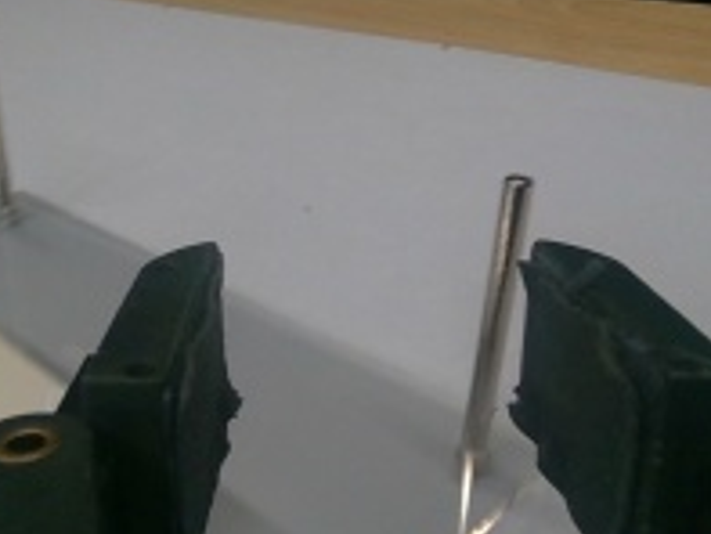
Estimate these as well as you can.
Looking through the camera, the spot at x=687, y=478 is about 7.3 centimeters away.
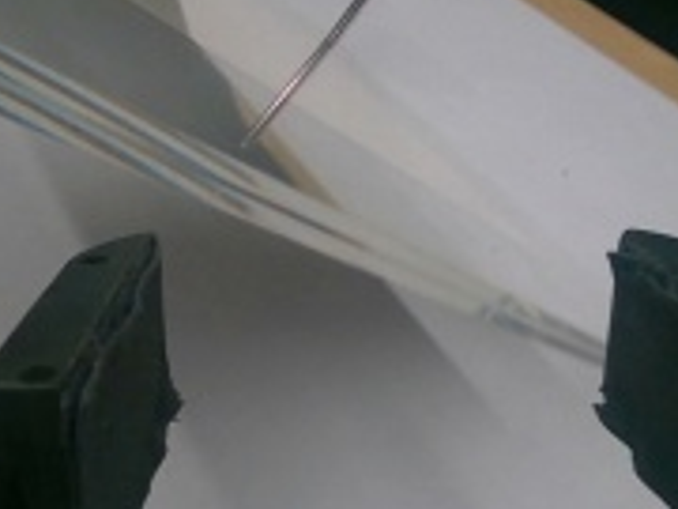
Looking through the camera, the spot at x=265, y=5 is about 42.0 centimeters away.
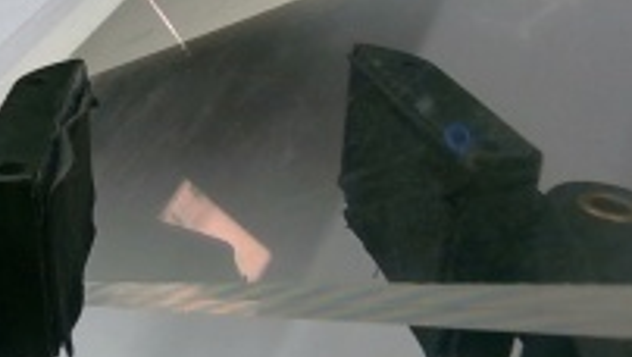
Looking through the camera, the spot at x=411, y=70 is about 10.5 centimeters away.
